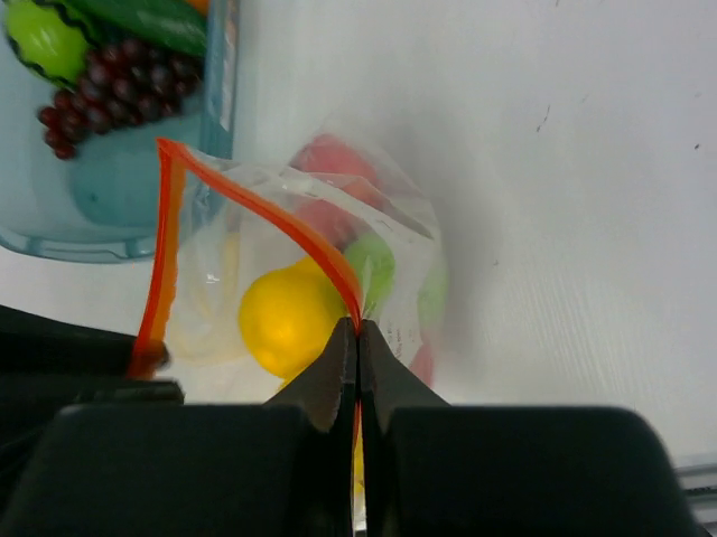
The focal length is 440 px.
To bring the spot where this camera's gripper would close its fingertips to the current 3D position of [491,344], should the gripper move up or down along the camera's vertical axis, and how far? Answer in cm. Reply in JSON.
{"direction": "down", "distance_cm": 4.3}

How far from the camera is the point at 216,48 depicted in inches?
13.91

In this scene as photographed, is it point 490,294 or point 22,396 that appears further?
point 490,294

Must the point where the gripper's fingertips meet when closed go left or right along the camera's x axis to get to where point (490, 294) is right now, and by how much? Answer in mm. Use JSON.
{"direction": "right", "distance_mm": 114}

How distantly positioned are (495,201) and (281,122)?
217 millimetres

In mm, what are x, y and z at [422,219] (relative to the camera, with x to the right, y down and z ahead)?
(53, -47, 388)

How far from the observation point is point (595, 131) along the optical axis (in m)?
0.37

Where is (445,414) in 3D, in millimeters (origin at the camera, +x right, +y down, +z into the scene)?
(6, 11, 34)

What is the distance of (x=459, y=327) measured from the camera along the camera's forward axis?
1.281 feet

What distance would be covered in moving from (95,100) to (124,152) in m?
0.07

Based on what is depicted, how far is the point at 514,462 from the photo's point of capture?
0.104ft

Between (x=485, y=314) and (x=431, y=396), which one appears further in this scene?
(x=485, y=314)

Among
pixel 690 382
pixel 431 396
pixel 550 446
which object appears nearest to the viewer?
pixel 550 446

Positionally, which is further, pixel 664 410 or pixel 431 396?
pixel 664 410

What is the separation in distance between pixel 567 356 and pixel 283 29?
404 millimetres

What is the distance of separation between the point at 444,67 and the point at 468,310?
0.22 meters

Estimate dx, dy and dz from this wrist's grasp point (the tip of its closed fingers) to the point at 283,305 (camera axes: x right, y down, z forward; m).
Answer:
(-0.048, 0.001, 0.125)

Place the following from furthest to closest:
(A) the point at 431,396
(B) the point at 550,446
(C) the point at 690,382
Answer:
(C) the point at 690,382
(A) the point at 431,396
(B) the point at 550,446

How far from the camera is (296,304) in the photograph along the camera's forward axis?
0.898 ft

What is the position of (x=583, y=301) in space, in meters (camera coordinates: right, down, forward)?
(0.187, 0.024, 0.371)

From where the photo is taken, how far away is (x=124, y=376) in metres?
0.16

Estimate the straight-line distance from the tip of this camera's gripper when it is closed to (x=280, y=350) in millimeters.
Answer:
137

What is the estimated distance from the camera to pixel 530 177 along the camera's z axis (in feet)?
1.25

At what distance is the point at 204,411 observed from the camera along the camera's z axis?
3.5 cm

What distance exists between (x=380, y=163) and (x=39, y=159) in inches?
14.03

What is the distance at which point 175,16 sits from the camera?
0.36 metres

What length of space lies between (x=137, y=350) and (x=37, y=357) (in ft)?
0.11
